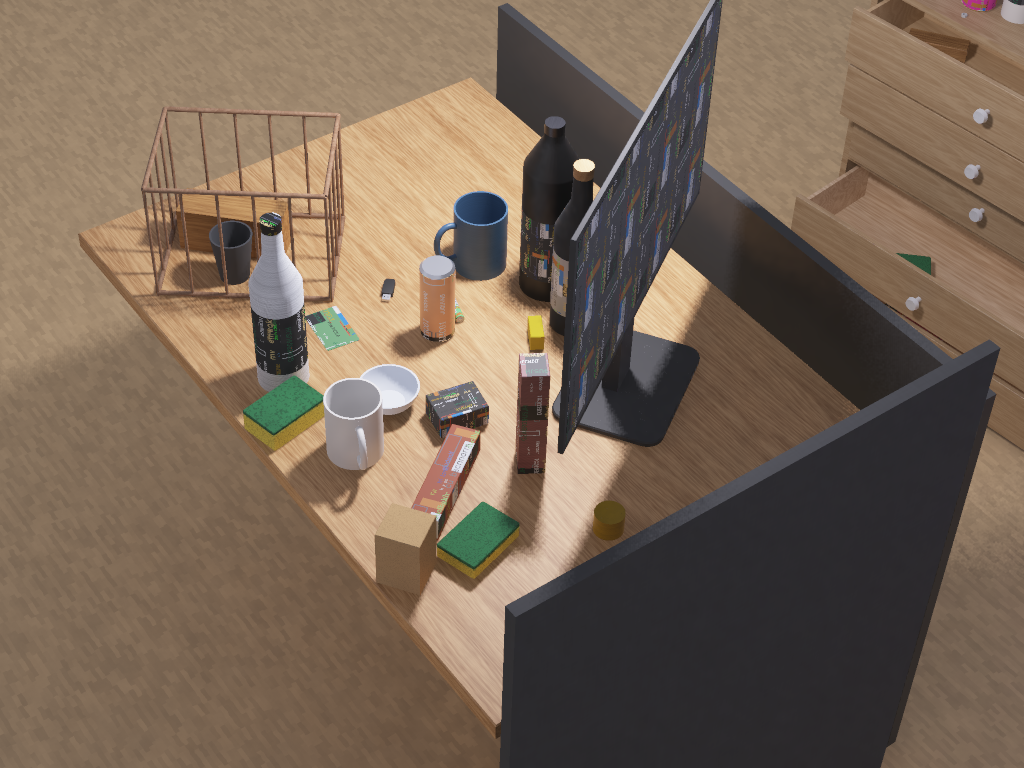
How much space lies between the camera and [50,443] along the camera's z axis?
12.036 ft

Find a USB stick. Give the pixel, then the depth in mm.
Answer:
[388, 289], 2914 mm

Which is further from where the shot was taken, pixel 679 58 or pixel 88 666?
pixel 88 666

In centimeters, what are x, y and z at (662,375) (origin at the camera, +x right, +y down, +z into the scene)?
(22.3, -1.3, 279.3)

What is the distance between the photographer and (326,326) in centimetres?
286.4

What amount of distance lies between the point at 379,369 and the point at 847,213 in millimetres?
1563

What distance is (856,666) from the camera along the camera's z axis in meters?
2.825

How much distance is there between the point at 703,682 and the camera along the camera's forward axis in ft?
8.318

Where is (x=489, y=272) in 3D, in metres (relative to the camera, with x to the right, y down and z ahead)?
(-0.035, -0.174, 2.940)

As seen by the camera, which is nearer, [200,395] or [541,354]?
[541,354]

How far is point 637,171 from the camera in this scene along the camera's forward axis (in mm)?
2431

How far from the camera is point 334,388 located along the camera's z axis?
2.636 metres

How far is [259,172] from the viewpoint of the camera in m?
3.127

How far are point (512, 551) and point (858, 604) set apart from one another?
0.520 m

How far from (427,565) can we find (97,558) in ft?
3.848

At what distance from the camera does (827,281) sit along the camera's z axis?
2.815 metres

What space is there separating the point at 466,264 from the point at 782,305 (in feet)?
1.631

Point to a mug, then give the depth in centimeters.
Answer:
[354,423], 259.0 centimeters

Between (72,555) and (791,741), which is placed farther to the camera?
(72,555)
